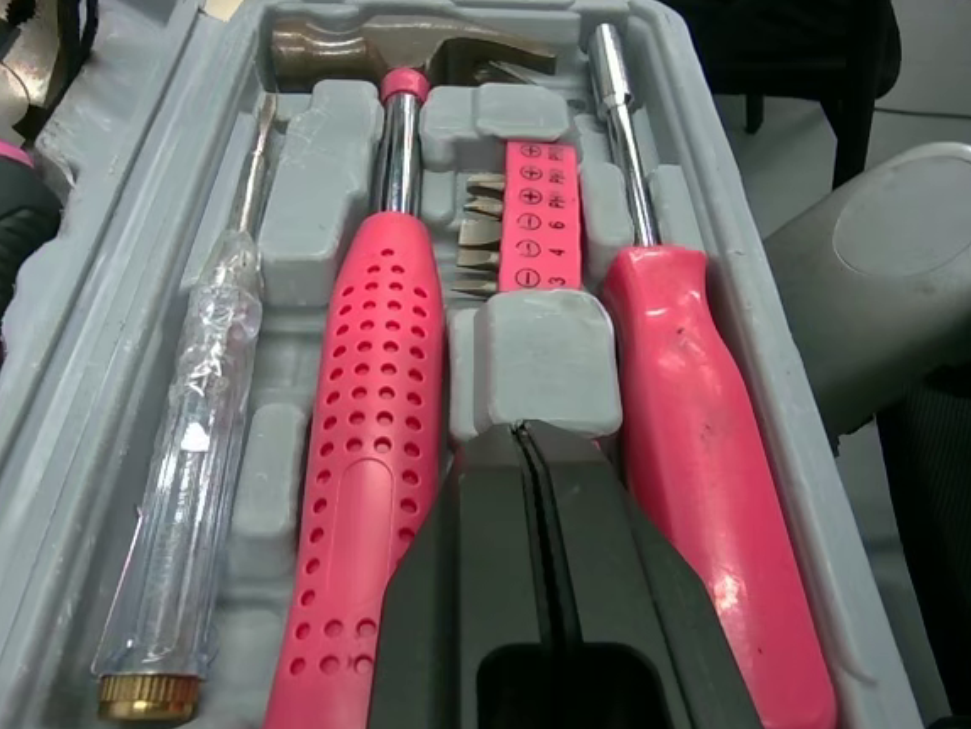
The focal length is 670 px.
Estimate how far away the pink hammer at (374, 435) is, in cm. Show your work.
Physical size ≈ 2.0 cm
Opposite edges: (311, 425), (439, 446)
Apparent size = √((439 - 311)² + (446 - 425)²) = 130 px
Depth = focal length × physical size / apparent size = 670 × 2.0 / 130 = 10.3 cm
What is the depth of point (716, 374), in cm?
10.7
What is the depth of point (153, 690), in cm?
8.5
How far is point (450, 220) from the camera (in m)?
0.139
